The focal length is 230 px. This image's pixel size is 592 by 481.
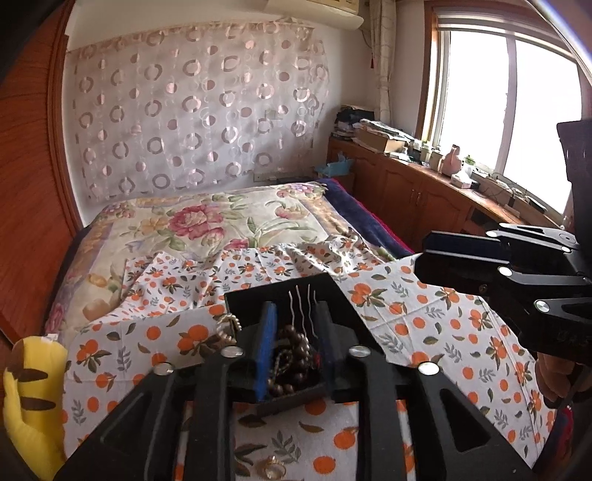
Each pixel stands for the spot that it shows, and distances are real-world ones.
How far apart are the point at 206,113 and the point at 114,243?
132.0 cm

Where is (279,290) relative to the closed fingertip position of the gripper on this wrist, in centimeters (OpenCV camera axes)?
(-1.8, 0.9, 12.7)

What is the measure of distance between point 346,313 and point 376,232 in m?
0.844

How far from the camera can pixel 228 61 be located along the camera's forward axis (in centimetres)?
128.0

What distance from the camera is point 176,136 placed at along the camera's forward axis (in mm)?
1494

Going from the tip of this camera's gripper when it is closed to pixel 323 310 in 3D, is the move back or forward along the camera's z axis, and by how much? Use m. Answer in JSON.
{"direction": "back", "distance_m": 0.020}

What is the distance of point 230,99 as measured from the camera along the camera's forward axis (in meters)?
1.501

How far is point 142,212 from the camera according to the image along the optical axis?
3.218ft

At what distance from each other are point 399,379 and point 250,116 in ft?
6.670

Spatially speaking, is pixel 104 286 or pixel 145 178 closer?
pixel 104 286

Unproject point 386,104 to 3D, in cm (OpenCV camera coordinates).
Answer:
(83.2, -135.0, 163.8)

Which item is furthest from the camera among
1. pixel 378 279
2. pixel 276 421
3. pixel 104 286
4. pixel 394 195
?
pixel 394 195

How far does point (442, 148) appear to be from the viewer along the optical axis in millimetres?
1419

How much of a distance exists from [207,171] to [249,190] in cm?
80.3

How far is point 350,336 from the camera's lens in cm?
9.1

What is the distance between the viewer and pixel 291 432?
0.169 metres

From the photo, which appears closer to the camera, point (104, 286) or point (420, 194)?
point (104, 286)

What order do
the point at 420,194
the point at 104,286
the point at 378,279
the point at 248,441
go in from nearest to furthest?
the point at 248,441, the point at 378,279, the point at 104,286, the point at 420,194

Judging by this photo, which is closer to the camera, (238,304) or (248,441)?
(248,441)

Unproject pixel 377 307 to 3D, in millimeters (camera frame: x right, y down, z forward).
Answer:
(119, 81, 308)

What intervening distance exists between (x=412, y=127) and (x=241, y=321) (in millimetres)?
2076

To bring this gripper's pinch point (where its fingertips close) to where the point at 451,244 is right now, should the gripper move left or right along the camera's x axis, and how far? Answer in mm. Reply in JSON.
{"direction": "right", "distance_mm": 93}

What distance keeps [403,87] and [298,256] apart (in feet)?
6.235

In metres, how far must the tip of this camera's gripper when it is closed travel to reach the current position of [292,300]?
0.130

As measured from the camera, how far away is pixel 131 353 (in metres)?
0.208

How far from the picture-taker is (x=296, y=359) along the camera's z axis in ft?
0.688

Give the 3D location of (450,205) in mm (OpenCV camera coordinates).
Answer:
(919, -278, 1106)
